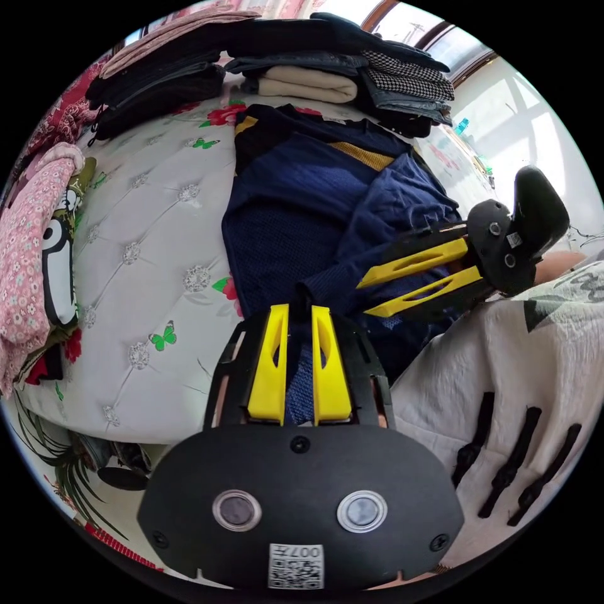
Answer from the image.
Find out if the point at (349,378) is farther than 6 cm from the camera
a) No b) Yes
b)
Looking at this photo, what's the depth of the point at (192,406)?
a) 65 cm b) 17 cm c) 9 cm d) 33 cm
b)
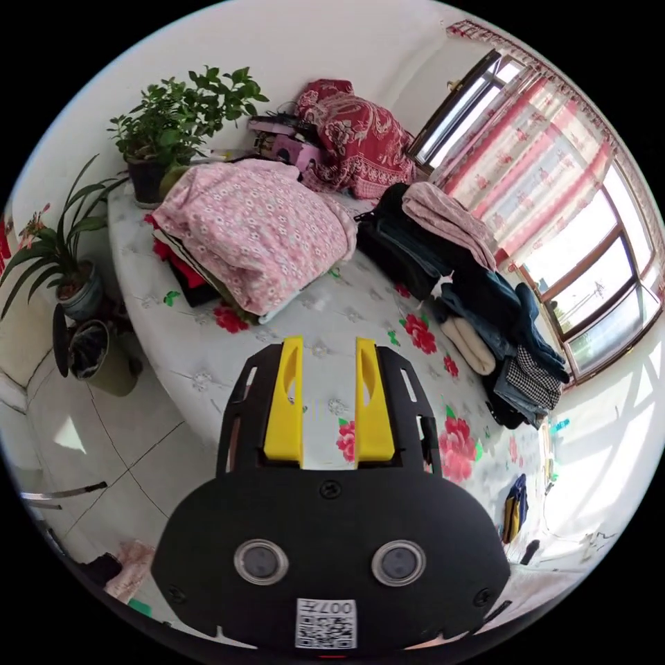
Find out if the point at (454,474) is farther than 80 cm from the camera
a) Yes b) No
b)
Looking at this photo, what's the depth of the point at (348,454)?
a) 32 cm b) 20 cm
a)
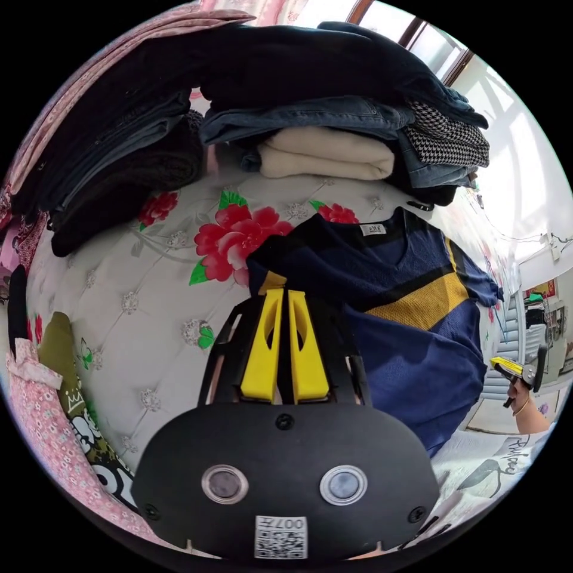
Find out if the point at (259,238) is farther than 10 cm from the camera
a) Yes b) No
a)
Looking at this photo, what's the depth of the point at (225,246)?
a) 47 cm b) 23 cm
b)
